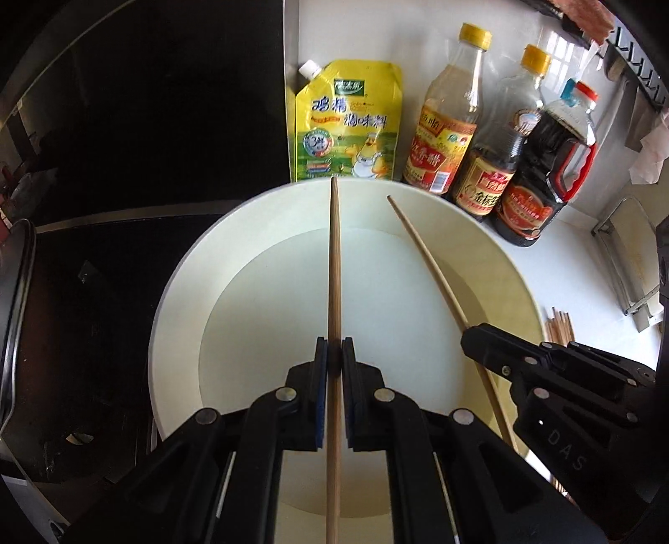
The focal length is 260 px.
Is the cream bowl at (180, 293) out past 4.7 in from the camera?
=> yes
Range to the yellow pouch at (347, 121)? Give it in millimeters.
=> 262
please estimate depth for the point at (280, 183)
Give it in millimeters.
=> 275
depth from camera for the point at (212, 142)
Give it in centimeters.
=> 22.0
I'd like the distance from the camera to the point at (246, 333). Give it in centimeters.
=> 20.0
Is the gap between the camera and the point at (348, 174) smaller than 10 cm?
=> no
